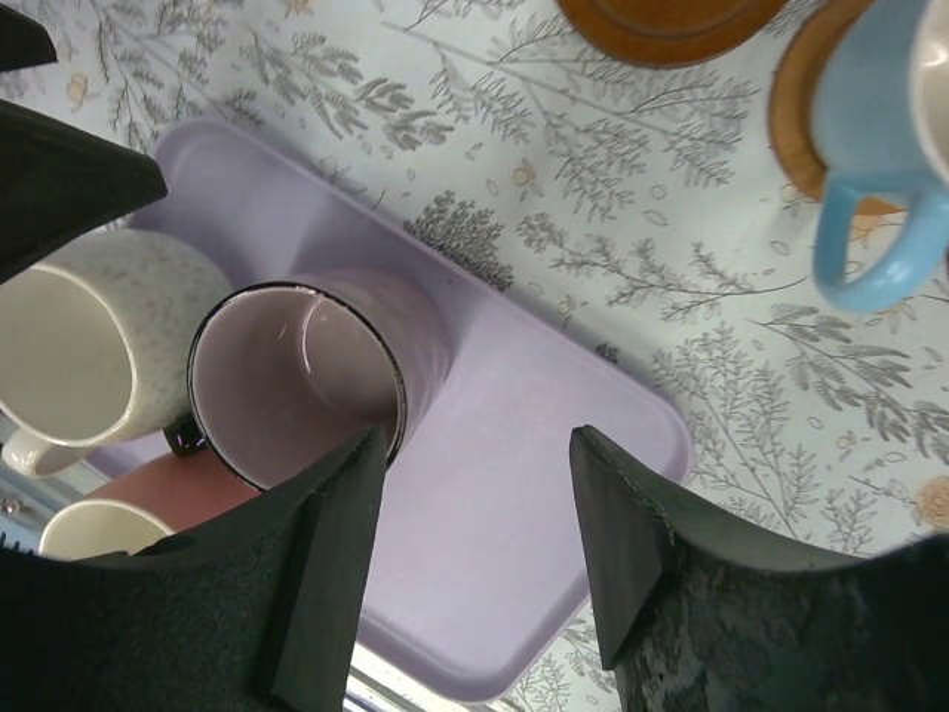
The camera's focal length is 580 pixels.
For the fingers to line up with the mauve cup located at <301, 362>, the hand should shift 9 cm to the left.
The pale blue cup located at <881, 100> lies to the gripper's right.
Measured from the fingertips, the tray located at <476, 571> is 20 cm away.
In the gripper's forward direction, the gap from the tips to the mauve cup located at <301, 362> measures 11 cm.
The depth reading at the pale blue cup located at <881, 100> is 15 cm.
